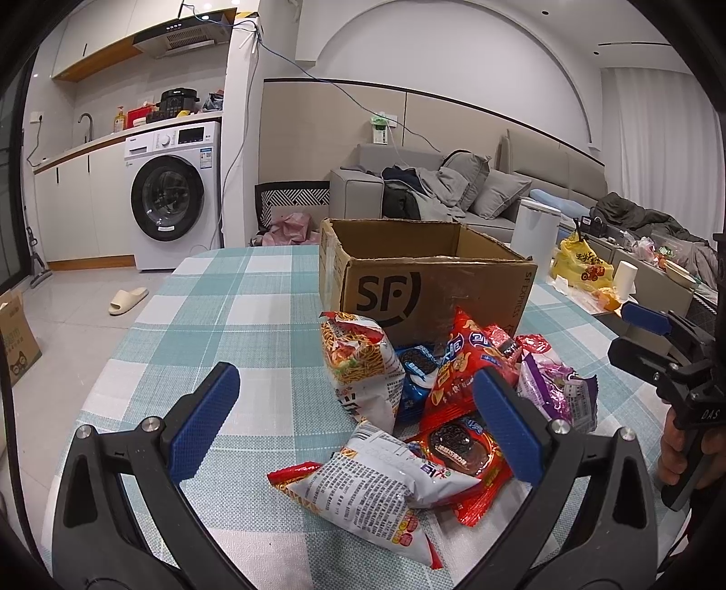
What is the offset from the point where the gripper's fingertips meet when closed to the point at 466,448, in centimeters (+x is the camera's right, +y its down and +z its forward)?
(8.4, 9.0, 4.4)

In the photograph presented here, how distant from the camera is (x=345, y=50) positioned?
2.120 m

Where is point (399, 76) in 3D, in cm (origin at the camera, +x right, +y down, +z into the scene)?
(45.0, -214.3, 226.2)

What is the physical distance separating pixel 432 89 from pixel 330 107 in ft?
3.586

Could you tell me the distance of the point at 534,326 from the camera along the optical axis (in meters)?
0.410

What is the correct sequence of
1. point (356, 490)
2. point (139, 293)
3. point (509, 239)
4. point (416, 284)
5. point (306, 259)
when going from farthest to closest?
point (509, 239) > point (139, 293) > point (306, 259) > point (416, 284) > point (356, 490)

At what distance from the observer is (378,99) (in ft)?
7.634

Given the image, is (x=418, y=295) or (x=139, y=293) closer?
(x=418, y=295)

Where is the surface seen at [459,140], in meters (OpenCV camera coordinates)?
(1.106, -1.530, 2.541)

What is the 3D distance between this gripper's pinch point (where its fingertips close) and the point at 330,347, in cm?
9.6

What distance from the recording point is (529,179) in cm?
193.9

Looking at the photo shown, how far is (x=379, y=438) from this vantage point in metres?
0.177

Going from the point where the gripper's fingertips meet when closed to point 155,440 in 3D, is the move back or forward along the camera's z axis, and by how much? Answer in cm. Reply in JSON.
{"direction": "back", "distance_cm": 7.7}

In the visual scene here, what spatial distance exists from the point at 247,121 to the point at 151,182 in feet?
2.613

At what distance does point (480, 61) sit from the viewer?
2201 millimetres

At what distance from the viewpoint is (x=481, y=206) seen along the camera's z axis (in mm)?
2024

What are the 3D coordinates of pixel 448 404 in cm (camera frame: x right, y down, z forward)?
(7.4, 9.5, 19.9)

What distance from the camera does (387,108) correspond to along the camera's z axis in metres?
2.369

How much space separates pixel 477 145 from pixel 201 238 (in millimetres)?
2814

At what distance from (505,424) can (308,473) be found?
14.7cm

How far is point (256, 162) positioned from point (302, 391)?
2.486 m

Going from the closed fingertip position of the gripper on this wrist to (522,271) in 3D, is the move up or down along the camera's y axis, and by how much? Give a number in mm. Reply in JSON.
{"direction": "up", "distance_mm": 51}

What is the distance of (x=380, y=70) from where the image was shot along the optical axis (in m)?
2.234

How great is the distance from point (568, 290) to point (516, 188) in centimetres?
151.5

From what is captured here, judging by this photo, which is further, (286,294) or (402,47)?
(402,47)

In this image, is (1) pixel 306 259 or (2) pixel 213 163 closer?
(1) pixel 306 259

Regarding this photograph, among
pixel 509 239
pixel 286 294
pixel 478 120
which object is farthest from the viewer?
pixel 478 120
